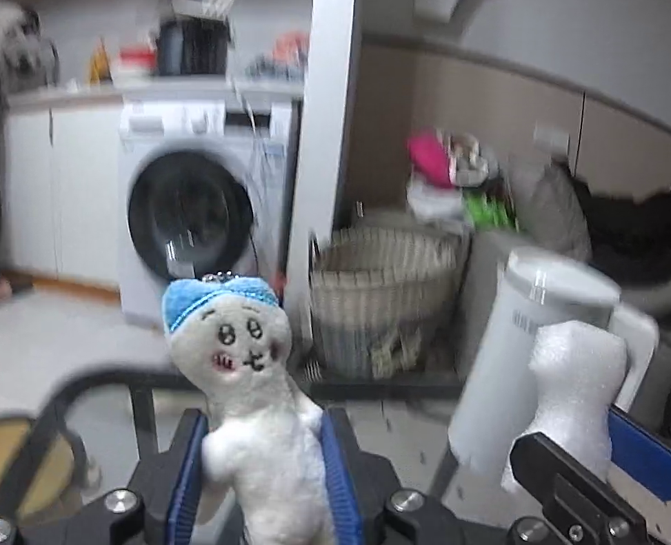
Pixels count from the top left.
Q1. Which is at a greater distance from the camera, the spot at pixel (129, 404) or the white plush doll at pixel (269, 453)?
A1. the spot at pixel (129, 404)

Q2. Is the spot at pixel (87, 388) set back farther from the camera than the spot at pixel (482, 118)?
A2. no

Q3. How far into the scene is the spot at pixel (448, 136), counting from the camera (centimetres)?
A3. 160.3 cm

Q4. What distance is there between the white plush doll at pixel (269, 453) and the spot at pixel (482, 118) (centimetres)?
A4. 186.7 cm

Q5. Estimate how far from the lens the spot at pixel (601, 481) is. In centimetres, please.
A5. 9.2 cm

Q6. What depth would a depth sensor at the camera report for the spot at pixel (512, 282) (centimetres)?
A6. 39.7 cm

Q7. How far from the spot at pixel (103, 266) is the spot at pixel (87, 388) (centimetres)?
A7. 122.6 cm

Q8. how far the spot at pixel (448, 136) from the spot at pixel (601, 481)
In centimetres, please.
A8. 167.0 cm

